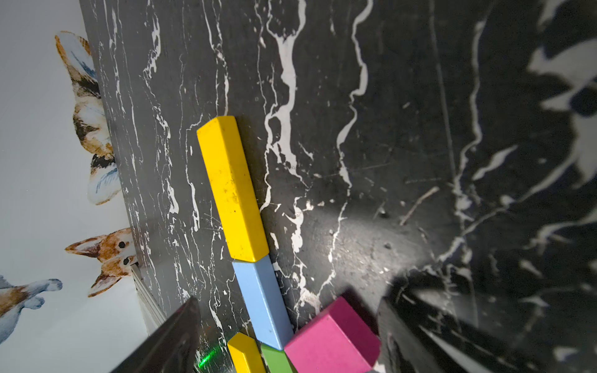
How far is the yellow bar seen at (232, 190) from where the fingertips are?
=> approximately 0.071 meters
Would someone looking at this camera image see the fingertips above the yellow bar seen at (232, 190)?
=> no
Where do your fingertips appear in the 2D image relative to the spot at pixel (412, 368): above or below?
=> above
